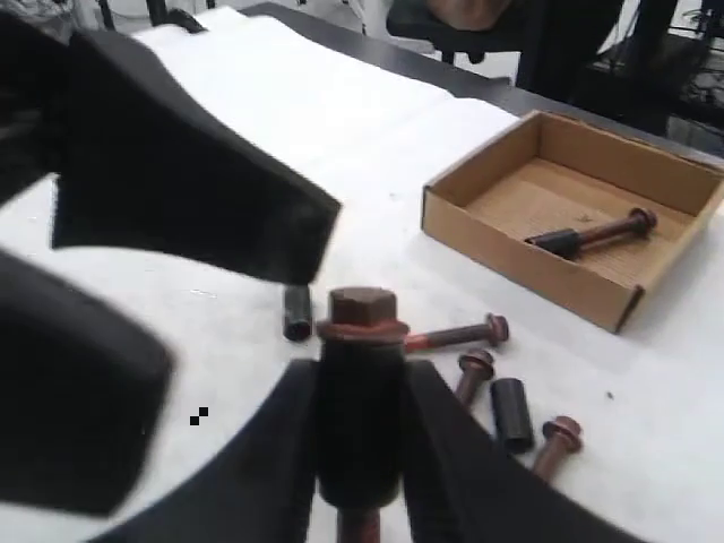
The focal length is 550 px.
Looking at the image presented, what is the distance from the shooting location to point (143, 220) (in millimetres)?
140

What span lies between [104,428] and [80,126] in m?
0.089

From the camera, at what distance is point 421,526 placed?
0.309 feet

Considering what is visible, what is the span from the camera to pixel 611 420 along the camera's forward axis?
290mm

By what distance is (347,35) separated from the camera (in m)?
0.744

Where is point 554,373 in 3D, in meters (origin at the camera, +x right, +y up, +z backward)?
(0.107, -0.071, -0.311)

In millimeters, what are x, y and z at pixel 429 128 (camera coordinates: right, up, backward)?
(63, 114, -533)

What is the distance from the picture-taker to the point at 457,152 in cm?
49.7

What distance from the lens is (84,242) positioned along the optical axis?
146 millimetres

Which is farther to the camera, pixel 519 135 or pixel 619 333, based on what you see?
pixel 519 135

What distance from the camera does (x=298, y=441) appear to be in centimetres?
8.5

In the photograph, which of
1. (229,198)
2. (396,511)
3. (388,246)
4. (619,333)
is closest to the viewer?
(229,198)

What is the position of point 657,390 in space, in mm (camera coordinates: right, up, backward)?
(160, -78, -303)

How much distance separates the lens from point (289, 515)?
7.2 centimetres

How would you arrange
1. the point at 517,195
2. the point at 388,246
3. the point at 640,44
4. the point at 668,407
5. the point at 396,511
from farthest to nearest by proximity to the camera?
the point at 640,44 > the point at 517,195 > the point at 388,246 > the point at 668,407 > the point at 396,511

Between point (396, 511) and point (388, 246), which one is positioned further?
point (388, 246)

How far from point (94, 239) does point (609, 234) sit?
1.124 ft

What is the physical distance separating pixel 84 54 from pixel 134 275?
0.876 feet

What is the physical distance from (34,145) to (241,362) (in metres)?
0.202

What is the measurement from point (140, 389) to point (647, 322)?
13.34 inches

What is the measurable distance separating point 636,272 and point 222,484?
36.0cm

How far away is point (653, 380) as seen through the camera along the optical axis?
0.309m

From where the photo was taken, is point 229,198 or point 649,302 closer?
point 229,198
